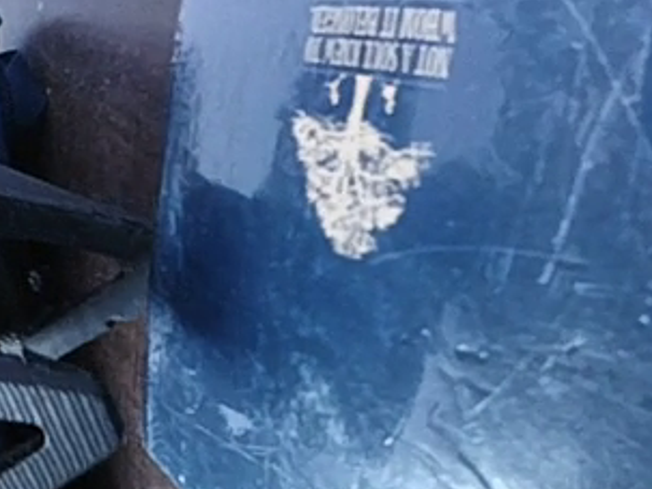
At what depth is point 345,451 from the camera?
11.4 cm

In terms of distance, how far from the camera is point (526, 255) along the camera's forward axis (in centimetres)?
8.5

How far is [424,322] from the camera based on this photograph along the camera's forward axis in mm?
99

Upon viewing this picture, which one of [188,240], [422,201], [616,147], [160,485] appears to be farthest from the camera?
[160,485]

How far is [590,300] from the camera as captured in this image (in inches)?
3.08

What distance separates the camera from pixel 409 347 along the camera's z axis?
0.102 meters

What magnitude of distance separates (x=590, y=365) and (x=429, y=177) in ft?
0.112

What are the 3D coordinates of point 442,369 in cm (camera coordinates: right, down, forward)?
(1.6, 1.7, 9.7)

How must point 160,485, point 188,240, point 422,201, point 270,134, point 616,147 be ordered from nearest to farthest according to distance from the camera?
point 616,147 → point 422,201 → point 270,134 → point 188,240 → point 160,485

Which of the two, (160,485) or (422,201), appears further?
(160,485)

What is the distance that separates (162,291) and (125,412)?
0.098 m

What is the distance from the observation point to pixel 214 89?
0.478 feet

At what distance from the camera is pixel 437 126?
0.317ft

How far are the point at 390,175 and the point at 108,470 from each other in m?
0.210

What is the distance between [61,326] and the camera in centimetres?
20.5

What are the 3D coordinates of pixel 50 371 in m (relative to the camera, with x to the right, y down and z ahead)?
(-0.052, 0.022, 0.129)

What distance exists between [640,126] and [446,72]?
3.0 cm

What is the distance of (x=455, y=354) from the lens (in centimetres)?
9.5

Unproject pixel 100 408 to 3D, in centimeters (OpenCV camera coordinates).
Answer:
(-4.2, 2.9, 12.9)

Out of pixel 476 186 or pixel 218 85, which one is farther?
pixel 218 85

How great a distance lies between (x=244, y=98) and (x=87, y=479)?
0.704 feet

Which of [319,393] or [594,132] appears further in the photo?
[319,393]
